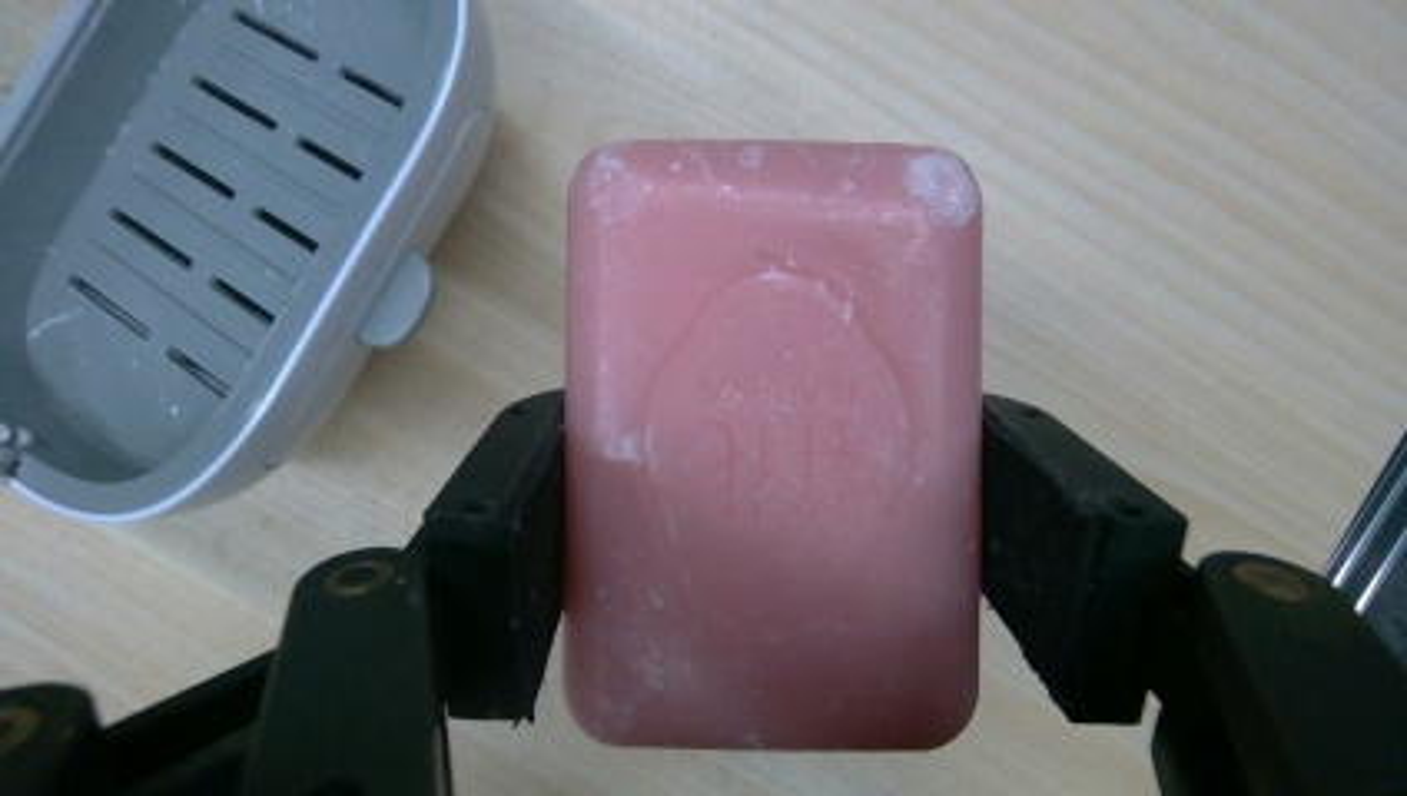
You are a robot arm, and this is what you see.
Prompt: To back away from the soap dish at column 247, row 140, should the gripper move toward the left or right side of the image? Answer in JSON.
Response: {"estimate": "right"}

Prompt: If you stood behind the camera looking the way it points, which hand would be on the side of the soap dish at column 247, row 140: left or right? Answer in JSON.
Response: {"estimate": "left"}

